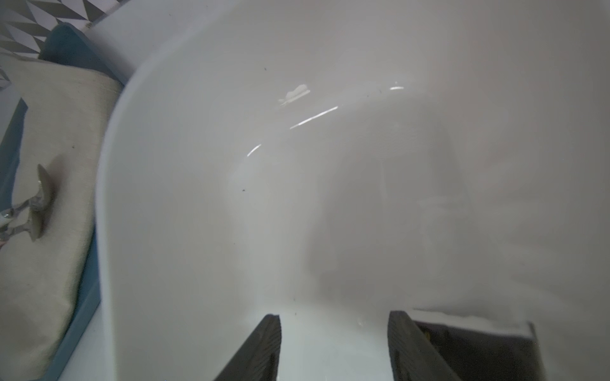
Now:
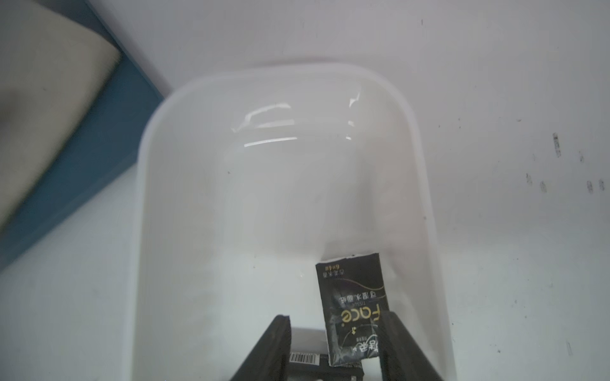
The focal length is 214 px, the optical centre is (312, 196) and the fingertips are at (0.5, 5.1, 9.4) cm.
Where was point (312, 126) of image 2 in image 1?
[338, 89]
